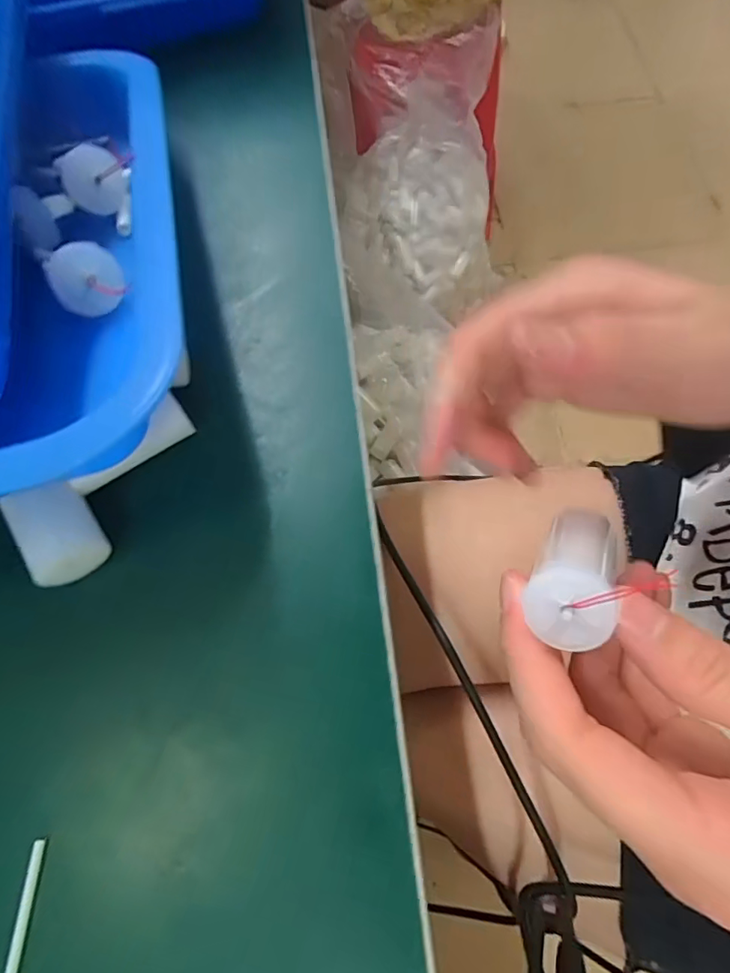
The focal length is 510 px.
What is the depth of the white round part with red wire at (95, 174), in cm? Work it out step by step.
Opposite edges: (95, 141), (95, 215)
Real span ≈ 2.8 cm
Apparent span = 215 - 141 = 74 px
Distance = focal length × real span / apparent span = 510 × 2.8 / 74 = 19.3 cm
